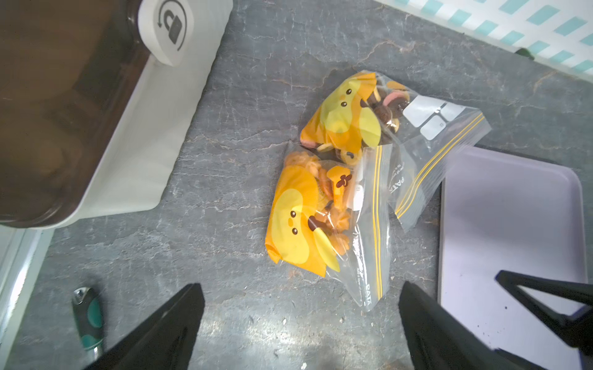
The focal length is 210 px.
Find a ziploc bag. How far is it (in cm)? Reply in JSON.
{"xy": [328, 225], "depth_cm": 24.5}
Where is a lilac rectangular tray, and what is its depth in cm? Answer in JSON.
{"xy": [511, 208], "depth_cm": 34.8}
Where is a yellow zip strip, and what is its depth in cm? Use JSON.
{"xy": [410, 190], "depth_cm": 24.5}
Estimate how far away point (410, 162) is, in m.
0.263
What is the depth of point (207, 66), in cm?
27.4
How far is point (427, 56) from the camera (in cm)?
36.4
